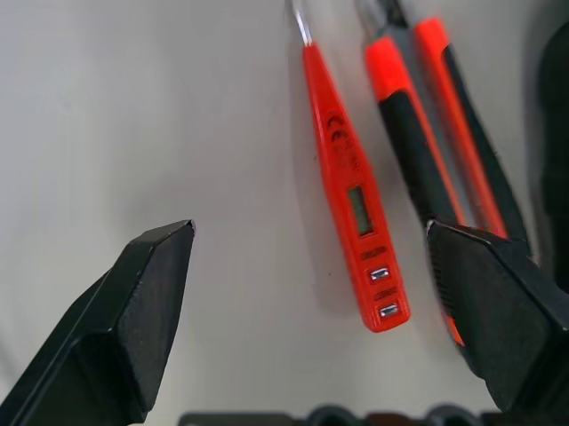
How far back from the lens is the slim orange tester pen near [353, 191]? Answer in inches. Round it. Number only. 5
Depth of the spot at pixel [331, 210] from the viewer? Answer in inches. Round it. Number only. 5
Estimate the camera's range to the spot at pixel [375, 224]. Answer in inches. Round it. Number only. 5
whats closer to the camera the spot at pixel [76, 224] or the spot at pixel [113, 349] spot at pixel [113, 349]
